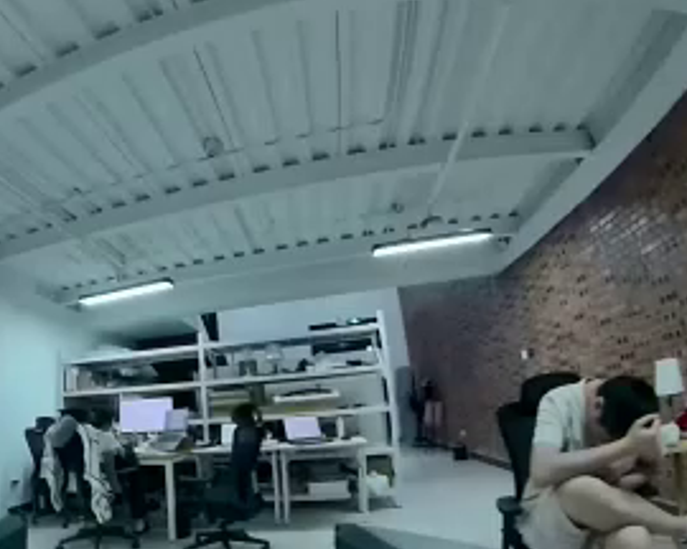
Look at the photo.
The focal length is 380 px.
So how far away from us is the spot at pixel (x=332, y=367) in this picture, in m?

Close to 3.809m.

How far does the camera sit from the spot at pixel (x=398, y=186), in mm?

3495mm from the camera.

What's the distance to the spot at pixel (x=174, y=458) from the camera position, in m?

Estimated at 2.578m.

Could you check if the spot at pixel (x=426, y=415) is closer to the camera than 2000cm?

yes

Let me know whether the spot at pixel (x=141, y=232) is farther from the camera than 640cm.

no

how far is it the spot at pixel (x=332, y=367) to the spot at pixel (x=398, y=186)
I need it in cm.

Looks like 177.4cm.

